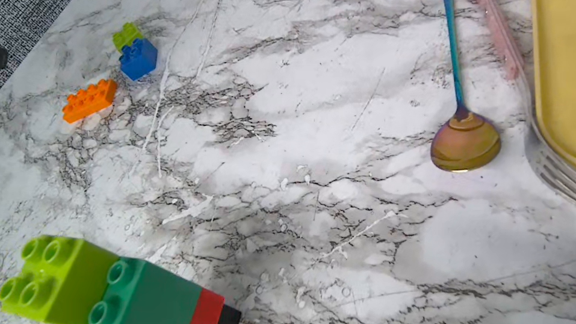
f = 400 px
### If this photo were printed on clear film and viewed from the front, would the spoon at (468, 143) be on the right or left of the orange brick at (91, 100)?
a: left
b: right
b

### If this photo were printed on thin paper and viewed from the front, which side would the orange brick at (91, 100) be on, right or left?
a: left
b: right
a

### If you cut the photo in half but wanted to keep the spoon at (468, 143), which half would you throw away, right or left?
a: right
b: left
b

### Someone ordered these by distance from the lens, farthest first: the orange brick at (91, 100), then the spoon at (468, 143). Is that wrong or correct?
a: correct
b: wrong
a

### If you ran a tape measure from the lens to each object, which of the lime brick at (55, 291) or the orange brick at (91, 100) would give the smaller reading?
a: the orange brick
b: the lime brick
b

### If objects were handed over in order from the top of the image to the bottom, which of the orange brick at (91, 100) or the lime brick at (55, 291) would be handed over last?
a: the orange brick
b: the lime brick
b

